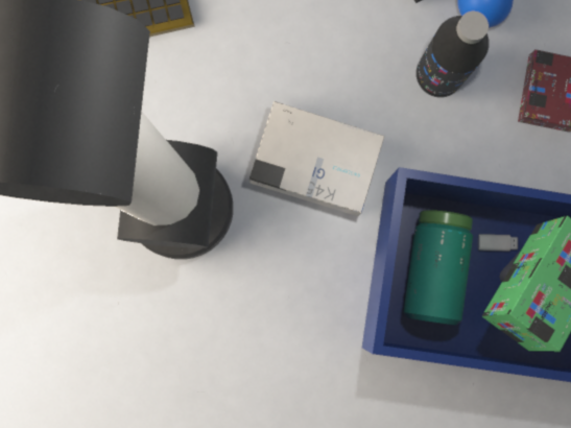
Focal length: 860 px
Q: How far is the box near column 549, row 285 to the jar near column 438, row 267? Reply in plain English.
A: About 0.137 m apart.
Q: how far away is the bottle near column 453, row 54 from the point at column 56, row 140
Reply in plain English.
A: Just about 0.549 m.
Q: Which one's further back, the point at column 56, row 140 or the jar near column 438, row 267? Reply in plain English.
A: Looks like the jar near column 438, row 267.
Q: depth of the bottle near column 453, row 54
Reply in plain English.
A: Maybe 0.897 m.
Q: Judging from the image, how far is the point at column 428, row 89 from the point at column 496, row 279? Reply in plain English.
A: 0.243 m or so.
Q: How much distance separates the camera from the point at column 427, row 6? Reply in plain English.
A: Approximately 1.054 m.
